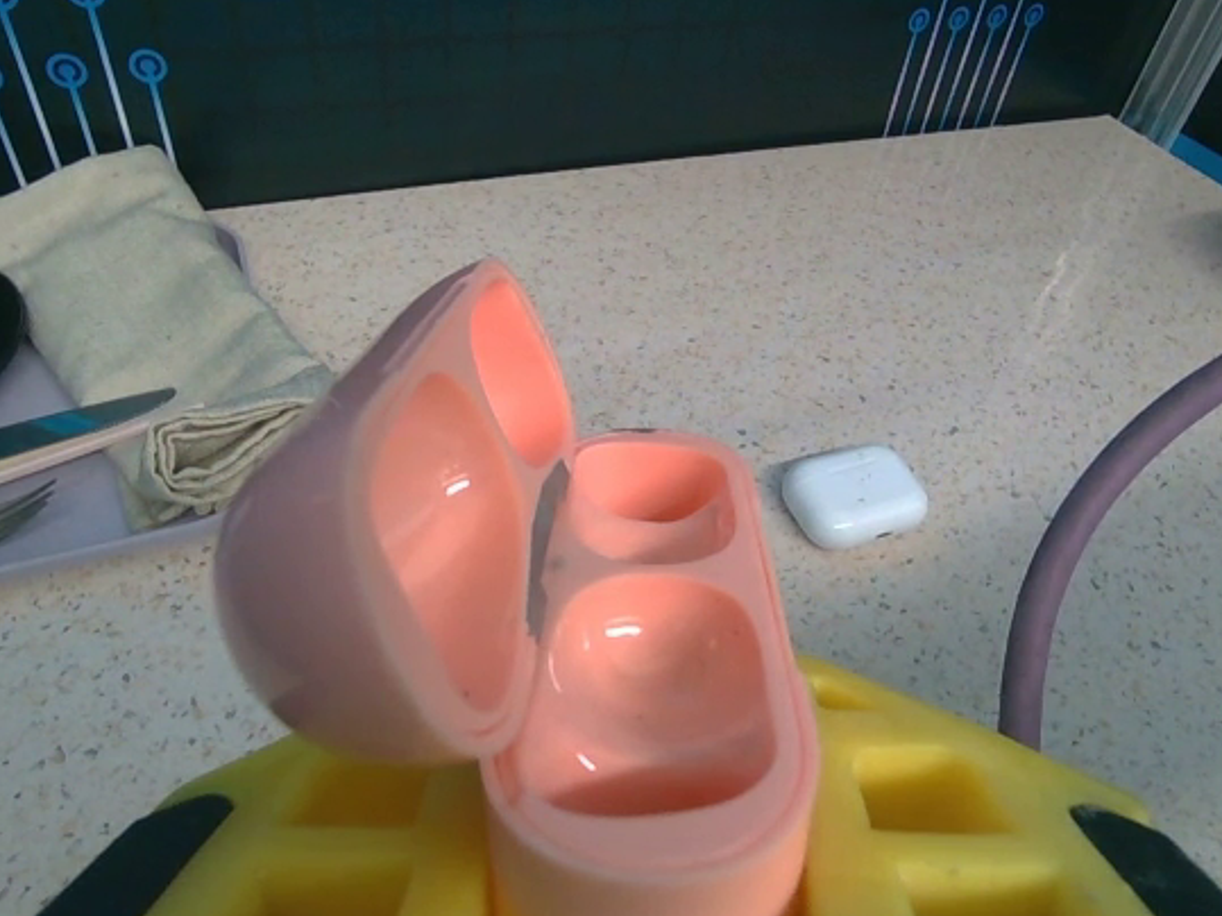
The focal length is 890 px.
What gripper opening do I need for the small white case near (853,495)? Reply in plain English.
A gripper closing on the small white case near (853,495) needs an opening of about 57 millimetres.
What is the depth value of the salmon-pink charging case near (456,581)? Reply in plain English.
The distance between the lens and the salmon-pink charging case near (456,581) is 62 millimetres.
Calculate the distance from the salmon-pink charging case near (456,581) to the small white case near (853,495). Reply in plain English.
The small white case near (853,495) lies at a distance from the salmon-pink charging case near (456,581) of about 330 millimetres.
